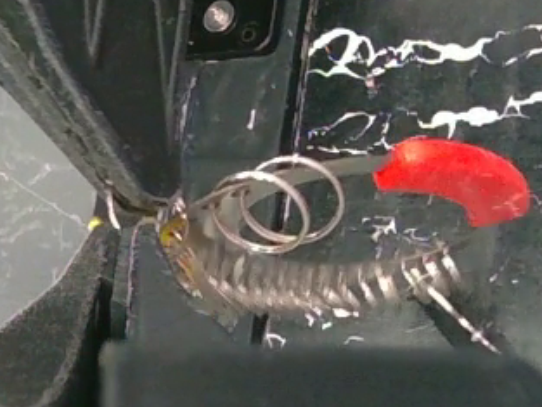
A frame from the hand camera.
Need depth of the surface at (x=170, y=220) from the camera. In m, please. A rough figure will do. 0.17 metres
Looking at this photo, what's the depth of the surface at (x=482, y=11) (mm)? 365 millimetres
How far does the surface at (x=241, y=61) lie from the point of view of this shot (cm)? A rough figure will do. 43 centimetres
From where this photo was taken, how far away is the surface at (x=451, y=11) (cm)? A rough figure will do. 37 centimetres
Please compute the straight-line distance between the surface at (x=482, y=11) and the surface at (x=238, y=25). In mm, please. 132 millimetres
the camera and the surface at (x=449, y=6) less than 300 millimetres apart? no
